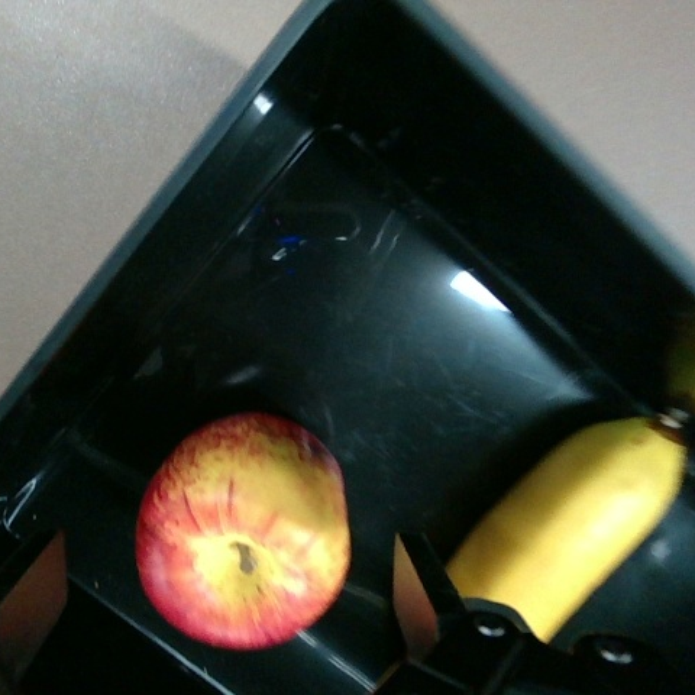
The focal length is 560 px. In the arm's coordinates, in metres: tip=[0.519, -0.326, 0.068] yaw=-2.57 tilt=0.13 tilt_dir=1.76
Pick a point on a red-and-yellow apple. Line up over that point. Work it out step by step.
Red-and-yellow apple: pixel (243, 529)
Where the gripper would land: (232, 554)
Error right in the image ≈ 0.004 m
Error up in the image ≈ 0.008 m
Image right, in the arm's axes = (cos(yaw), sin(yaw)) = (cos(-2.57), sin(-2.57)) = (-0.841, -0.541)
Image up, in the arm's axes = (-sin(yaw), cos(yaw)) = (0.541, -0.841)
Move = error right × image right + error up × image up = 0.004 × (-0.841, -0.541) + 0.008 × (0.541, -0.841) = (0.001, -0.009) m
Goal = tip + move = (0.519, -0.326) + (0.001, -0.009) = (0.520, -0.335) m
Length of the move = √(0.001² + (-0.009)²) = 0.009 m
Lined up to begin with (within 0.02 m)? 0.009 < 0.02, so yes
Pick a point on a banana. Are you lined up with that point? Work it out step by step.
Banana: pixel (572, 521)
Where the gripper would land: (232, 554)
Error right in the image ≈ 0.119 m
Error up in the image ≈ -0.007 m, ignoring height (the point only appears above the landing spot because of the viewpoint)
Image right, in the arm's axes = (cos(yaw), sin(yaw)) = (cos(-2.57), sin(-2.57)) = (-0.841, -0.541)
Image up, in the arm's axes = (-sin(yaw), cos(yaw)) = (0.541, -0.841)
Move = error right × image right + error up × image up = 0.119 × (-0.841, -0.541) + (-0.007) × (0.541, -0.841) = (-0.104, -0.058) m
Goal = tip + move = (0.519, -0.326) + (-0.104, -0.058) = (0.415, -0.384) m
Length of the move = √((-0.104)² + (-0.058)²) = 0.119 m
Lined up (within 0.02 m)? 0.119 ≥ 0.02, so no
